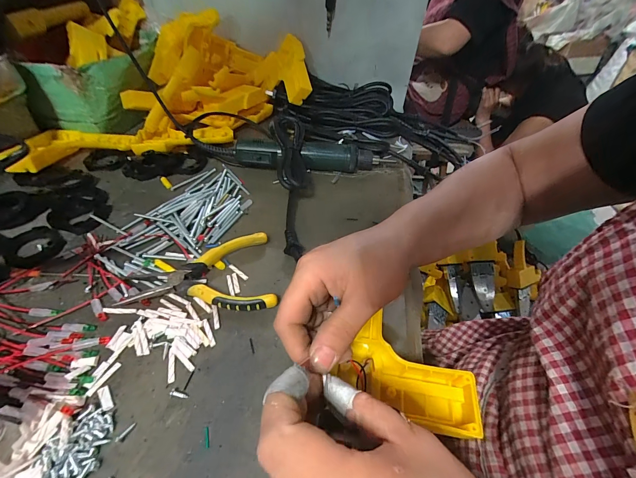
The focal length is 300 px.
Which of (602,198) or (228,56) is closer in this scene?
(602,198)

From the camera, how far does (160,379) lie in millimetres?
242

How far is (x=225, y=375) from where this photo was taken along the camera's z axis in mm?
245

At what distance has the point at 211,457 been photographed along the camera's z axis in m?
0.20

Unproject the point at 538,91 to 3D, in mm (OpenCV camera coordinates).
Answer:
(747, -499, 1003)

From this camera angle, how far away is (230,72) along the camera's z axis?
0.56 meters

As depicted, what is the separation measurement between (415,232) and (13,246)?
16.99 inches

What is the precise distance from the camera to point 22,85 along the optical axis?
424 mm

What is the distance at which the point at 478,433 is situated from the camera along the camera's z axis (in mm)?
202

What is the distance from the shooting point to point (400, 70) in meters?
0.57

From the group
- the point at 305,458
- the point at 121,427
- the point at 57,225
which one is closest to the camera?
the point at 305,458

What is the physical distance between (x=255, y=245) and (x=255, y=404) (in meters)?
0.17

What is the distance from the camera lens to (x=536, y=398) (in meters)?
0.22

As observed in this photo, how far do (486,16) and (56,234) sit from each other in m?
1.04

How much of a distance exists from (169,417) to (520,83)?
51.13 inches

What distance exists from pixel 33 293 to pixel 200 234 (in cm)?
16.6

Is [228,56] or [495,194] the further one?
[228,56]

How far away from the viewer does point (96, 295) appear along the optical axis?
29.5cm

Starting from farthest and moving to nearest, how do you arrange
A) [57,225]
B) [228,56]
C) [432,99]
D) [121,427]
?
1. [432,99]
2. [228,56]
3. [57,225]
4. [121,427]

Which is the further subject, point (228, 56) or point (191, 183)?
point (228, 56)

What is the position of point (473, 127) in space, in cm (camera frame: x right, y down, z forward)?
(59.1, -42.4, 112.6)

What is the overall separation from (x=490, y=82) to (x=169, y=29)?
98.8 centimetres

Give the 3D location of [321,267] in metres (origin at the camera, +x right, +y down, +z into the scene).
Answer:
(0.002, 0.017, 0.184)
